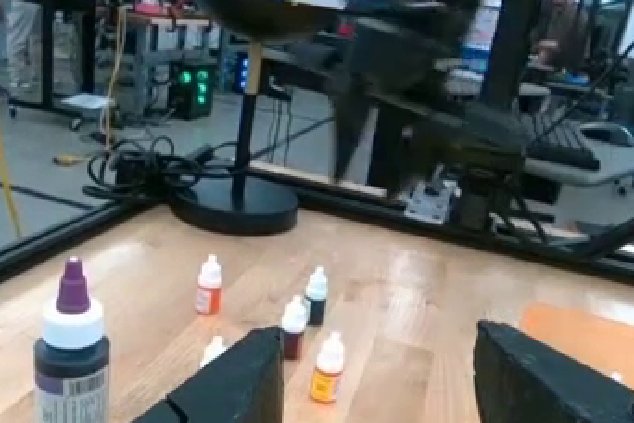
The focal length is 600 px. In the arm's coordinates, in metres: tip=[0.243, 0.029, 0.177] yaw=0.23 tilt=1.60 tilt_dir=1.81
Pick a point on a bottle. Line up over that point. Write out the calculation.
Bottle: pixel (73, 351)
Spot straight below the gripper: below the image
Error right in the image ~ -0.108 m
Error up in the image ~ 0.147 m
Image right, in the arm's axes = (cos(yaw), sin(yaw)) = (cos(0.23), sin(0.23)) = (0.974, 0.228)
Image up, in the arm's axes = (-sin(yaw), cos(yaw)) = (-0.228, 0.974)
Move = error right * image right + error up * image up = -0.108 * (0.974, 0.228) + 0.147 * (-0.228, 0.974) = (-0.139, 0.119) m
New position = tip + move = (0.243, 0.029) + (-0.139, 0.119) = (0.104, 0.148) m
Length of the move = sqrt((-0.139)**2 + 0.119**2) = 0.183 m
Lined up before the move (within 0.02 m)? 0.183 >= 0.02, so no
